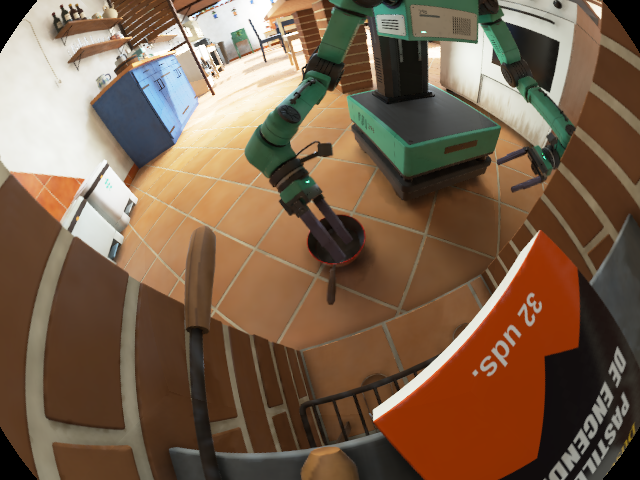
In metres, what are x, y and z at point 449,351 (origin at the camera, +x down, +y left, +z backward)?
(0.049, -0.057, -0.078)

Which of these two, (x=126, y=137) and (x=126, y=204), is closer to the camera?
(x=126, y=204)

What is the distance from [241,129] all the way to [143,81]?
113.6cm

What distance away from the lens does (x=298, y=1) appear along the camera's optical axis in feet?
2.188

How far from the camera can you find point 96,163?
1.064 m

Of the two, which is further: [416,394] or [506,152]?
[506,152]

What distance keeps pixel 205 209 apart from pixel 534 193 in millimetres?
1428

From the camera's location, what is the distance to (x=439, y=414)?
0.186 ft

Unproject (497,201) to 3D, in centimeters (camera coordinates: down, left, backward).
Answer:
(-13.8, -63.8, -61.8)

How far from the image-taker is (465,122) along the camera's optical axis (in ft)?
1.690

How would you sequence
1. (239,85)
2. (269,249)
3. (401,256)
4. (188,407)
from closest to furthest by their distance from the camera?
(188,407)
(401,256)
(269,249)
(239,85)

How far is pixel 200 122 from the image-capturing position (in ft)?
5.785

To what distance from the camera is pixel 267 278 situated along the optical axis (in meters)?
0.660

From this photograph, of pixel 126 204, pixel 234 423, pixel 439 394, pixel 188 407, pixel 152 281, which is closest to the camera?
pixel 439 394

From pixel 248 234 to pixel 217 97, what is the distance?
2541 mm

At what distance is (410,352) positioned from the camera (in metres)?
0.431

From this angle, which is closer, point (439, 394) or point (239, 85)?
point (439, 394)

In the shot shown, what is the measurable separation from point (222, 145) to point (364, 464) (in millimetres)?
1543

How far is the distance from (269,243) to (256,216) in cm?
14.9

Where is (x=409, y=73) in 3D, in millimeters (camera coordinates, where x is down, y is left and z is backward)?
(-555, -299, -558)

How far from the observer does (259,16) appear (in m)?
4.485

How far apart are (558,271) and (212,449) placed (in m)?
0.211

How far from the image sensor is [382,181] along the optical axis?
0.774 meters
